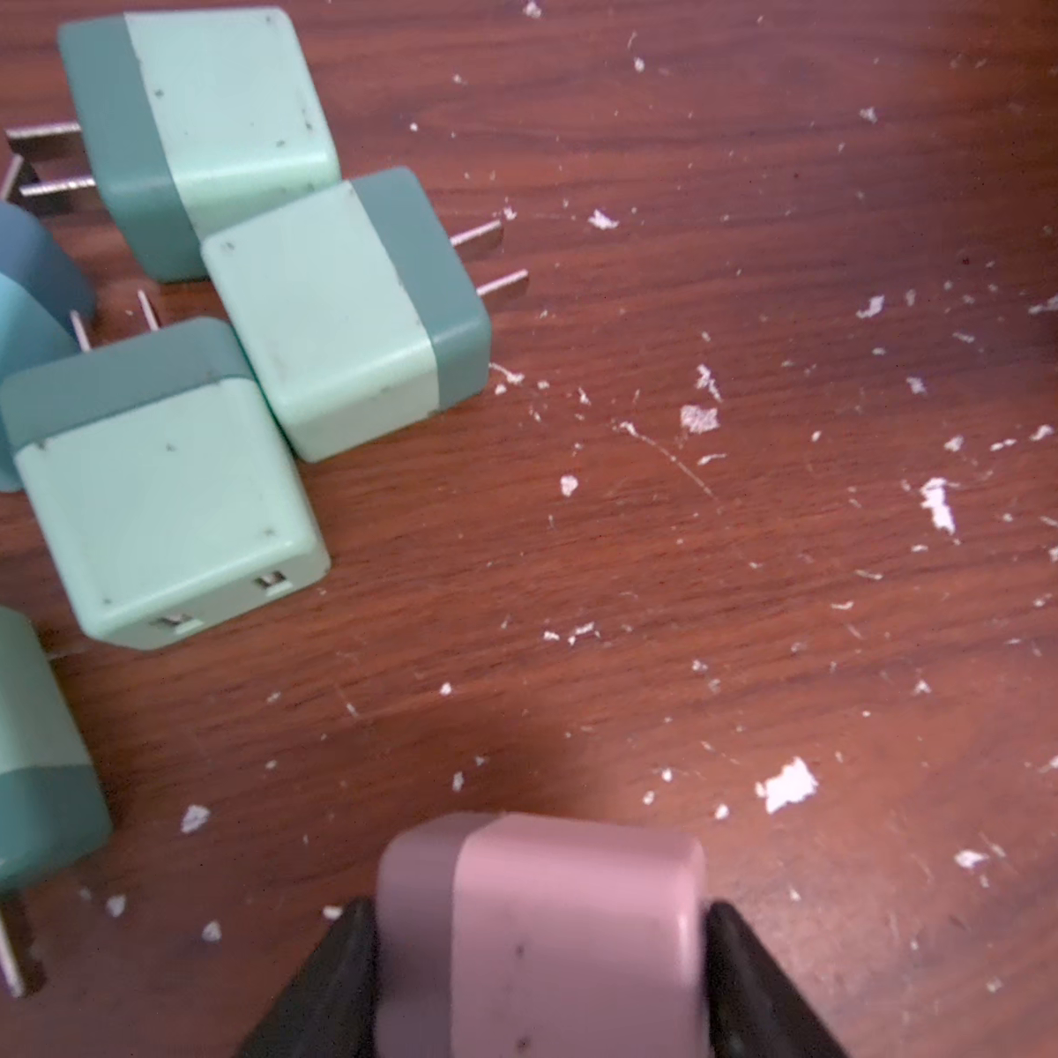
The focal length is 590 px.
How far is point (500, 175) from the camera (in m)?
0.156
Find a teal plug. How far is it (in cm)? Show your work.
Pixel: (353, 299)
Opposite edges: (248, 358), (461, 261)
Apparent size = sqrt((461 - 248)^2 + (358 - 261)^2) = 234 px
True size: about 4.5 cm
Distance from the camera = focal length * true size / apparent size = 590 * 4.5 / 234 = 11.3 cm
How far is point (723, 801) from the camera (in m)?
0.132
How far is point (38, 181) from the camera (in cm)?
13.0
